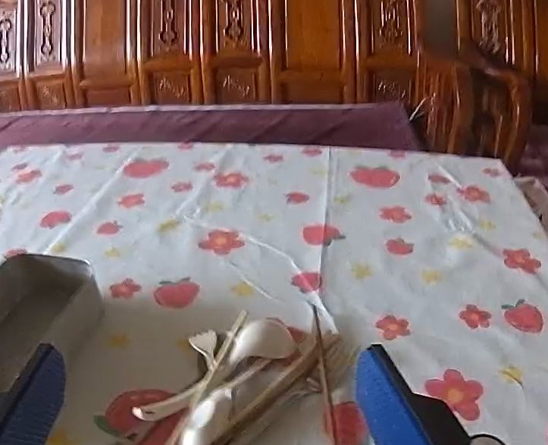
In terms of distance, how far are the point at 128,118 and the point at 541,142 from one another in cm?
121.5

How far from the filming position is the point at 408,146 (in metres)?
1.096

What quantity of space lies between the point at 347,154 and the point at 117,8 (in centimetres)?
107.9

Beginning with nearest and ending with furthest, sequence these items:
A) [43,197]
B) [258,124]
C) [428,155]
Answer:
[43,197], [428,155], [258,124]

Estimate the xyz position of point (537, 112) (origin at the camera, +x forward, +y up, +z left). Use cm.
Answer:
(129.1, 34.6, -84.7)

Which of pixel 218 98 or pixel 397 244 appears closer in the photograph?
pixel 397 244

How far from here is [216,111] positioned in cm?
138.2

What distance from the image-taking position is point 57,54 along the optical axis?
149.2 centimetres

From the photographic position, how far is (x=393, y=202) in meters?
0.661

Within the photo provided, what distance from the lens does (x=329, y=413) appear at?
356mm

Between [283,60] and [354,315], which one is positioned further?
[283,60]

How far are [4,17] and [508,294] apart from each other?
1.867 meters

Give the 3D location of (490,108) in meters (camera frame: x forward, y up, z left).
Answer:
(1.006, 0.267, -0.520)

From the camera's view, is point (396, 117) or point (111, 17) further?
point (111, 17)

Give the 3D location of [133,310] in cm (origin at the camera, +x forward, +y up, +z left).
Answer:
(47.1, -9.3, 14.8)

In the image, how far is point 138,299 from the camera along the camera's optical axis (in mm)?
487

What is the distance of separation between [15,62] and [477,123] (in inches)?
62.85

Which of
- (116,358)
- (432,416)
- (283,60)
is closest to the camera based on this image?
(432,416)

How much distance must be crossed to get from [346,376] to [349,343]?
4.0 cm

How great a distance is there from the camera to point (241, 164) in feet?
2.545

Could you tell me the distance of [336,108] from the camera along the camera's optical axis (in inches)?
53.81

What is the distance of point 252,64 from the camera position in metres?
1.410

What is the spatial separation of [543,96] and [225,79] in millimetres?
1034
